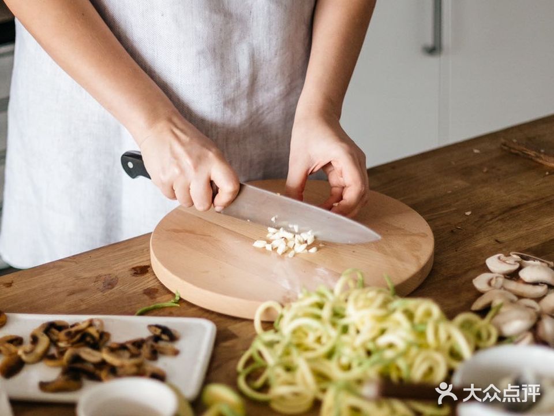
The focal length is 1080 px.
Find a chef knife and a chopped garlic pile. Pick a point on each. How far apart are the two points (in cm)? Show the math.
Chef knife: pixel (278, 211), depth ≈ 130.3 cm
Chopped garlic pile: pixel (287, 241), depth ≈ 130.2 cm
Gap in the image plane ≈ 3.8 cm
Depth gap = 130.3 - 130.2 = 0.1 cm
Distance = √(gap in the image plane² + depth gap²) = √(3.8² + 0.1²) = 3.8 cm
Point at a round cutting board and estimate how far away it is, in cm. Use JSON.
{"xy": [274, 277], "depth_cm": 122.8}
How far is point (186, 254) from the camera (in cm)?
127.9
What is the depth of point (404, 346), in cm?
101.4
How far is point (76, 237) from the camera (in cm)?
157.2
